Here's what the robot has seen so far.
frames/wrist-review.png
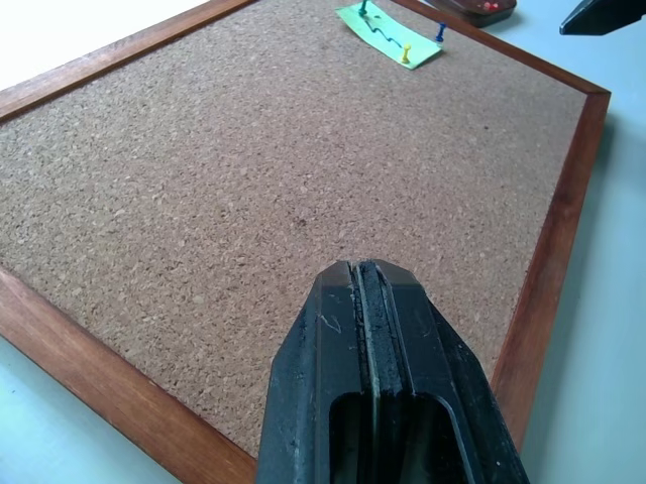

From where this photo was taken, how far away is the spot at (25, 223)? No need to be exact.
167 millimeters
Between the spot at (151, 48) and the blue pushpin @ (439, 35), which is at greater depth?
the blue pushpin @ (439, 35)
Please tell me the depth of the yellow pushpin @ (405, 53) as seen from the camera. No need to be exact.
302 millimeters
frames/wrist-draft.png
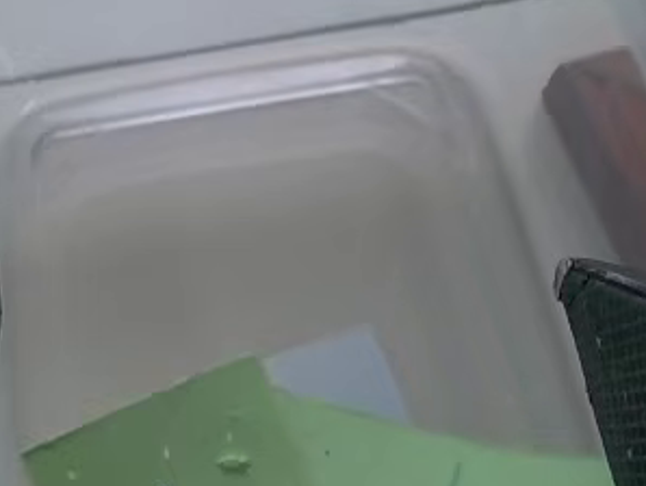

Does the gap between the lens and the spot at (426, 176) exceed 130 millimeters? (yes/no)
yes
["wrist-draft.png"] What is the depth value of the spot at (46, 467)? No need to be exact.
131 millimeters
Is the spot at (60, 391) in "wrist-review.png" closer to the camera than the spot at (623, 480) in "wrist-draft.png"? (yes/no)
no
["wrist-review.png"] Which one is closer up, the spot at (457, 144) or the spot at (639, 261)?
the spot at (639, 261)
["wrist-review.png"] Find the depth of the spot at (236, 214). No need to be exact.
191 millimeters
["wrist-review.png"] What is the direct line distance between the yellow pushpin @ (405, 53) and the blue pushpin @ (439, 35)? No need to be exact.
50 millimeters
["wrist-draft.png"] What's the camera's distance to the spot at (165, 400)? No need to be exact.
139 millimeters
